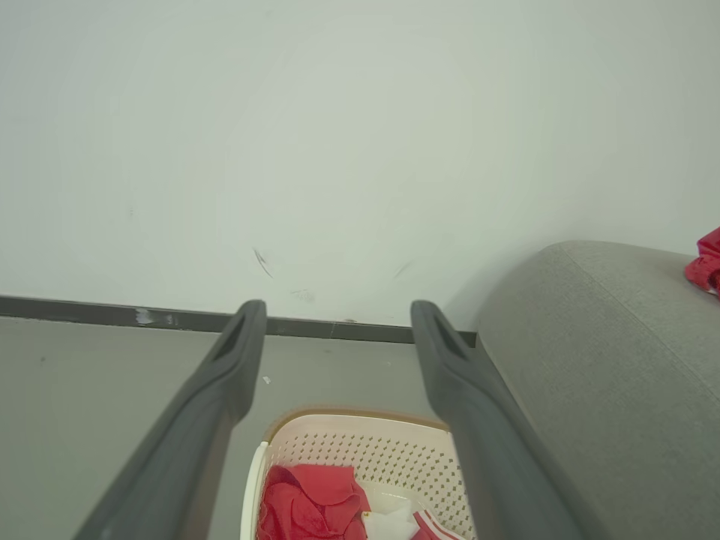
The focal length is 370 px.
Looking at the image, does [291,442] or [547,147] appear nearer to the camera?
[291,442]

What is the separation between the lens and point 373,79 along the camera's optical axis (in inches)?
18.71

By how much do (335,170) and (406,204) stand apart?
0.131 m

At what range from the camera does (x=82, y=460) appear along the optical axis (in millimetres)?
461

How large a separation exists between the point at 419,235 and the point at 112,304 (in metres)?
0.546

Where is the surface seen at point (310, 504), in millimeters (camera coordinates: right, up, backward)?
(-59, -281, -441)

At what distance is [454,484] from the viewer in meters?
0.488

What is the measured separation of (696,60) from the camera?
51.5 cm

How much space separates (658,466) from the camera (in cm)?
38.9

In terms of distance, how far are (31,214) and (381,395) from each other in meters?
0.628

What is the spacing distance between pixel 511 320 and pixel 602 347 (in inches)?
6.35

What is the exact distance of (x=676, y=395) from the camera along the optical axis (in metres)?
0.395

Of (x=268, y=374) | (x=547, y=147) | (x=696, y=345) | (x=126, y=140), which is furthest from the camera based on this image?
(x=268, y=374)

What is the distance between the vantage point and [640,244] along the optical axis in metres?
0.712

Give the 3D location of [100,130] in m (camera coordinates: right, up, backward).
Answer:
(-0.341, 0.184, -0.460)

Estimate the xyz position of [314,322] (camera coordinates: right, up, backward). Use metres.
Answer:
(-0.088, -0.102, -0.722)

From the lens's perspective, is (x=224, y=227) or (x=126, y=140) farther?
(x=224, y=227)

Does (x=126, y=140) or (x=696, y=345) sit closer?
(x=696, y=345)

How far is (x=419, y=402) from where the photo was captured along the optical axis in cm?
67.9

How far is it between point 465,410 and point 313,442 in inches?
17.62

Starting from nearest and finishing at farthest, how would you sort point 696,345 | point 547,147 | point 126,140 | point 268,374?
1. point 696,345
2. point 126,140
3. point 547,147
4. point 268,374

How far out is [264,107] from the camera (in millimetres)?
477

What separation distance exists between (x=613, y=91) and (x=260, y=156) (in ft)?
1.700
